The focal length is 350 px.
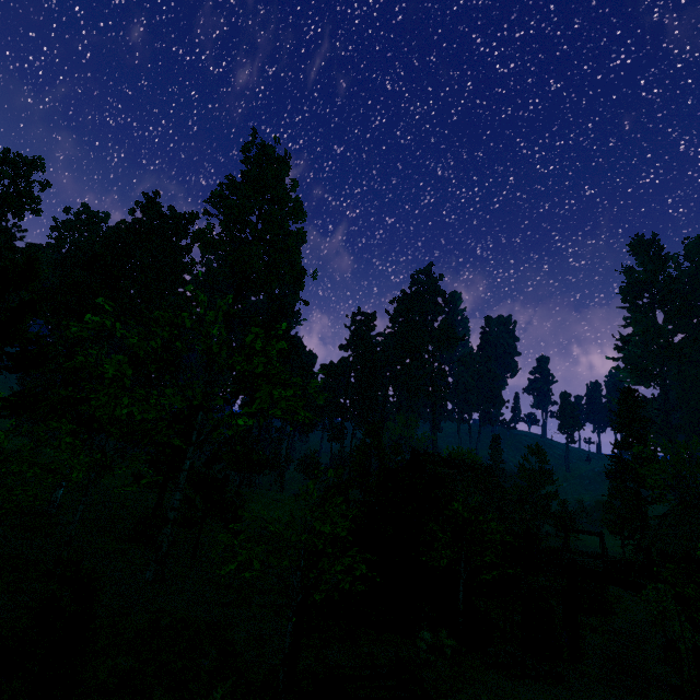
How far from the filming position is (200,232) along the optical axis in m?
47.7

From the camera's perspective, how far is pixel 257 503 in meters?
41.0

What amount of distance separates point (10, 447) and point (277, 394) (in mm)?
27643

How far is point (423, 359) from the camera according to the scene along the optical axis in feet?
240

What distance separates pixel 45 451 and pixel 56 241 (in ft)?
134

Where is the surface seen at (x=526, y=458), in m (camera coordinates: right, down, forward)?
(27.79, 17.12, 55.06)

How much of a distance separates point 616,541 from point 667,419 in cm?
3431

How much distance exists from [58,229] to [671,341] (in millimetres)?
116109

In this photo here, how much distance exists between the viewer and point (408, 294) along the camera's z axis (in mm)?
76875

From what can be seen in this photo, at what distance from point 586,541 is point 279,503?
52.8 metres

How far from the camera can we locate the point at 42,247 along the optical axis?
7675 centimetres

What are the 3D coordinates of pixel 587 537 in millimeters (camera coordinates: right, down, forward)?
(42842, 33781, 63031)

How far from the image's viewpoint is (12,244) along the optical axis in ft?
126

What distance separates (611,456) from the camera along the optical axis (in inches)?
2036

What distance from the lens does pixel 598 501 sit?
7150 cm

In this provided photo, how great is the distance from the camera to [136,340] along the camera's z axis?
1474cm

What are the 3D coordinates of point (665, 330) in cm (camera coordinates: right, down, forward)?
(7038, -427, 7806)
